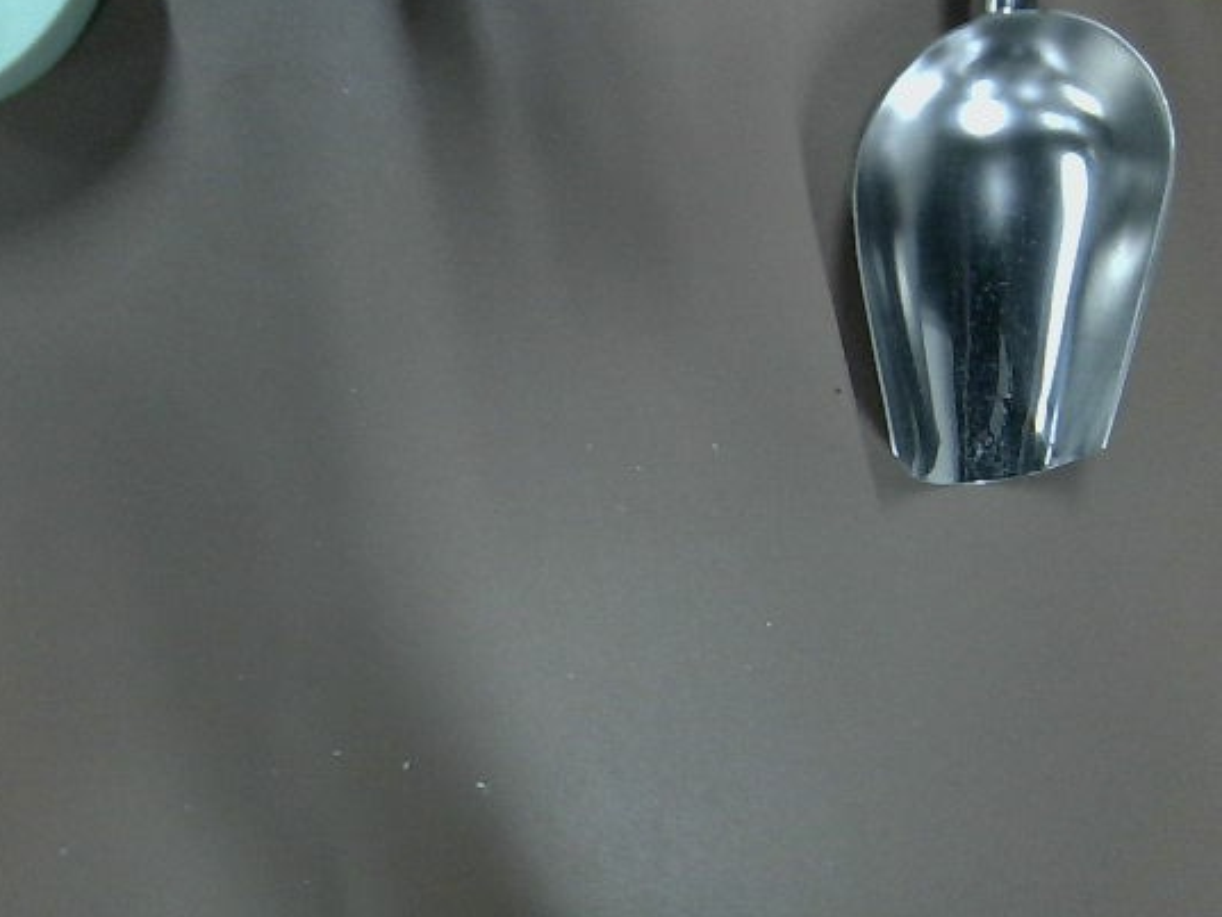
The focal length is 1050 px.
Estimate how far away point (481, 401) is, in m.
0.358
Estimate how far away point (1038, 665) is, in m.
0.359
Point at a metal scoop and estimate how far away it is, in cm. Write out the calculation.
Pixel: (1018, 158)
Opposite edges: (950, 483), (1046, 13)
Size in pixels = sqrt((1046 - 950)^2 + (483 - 13)^2) = 480 px
Physical size ≈ 14.5 cm
Depth = focal length * physical size / size in pixels = 1050 * 14.5 / 480 = 31.7 cm
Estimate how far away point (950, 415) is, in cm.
33.9
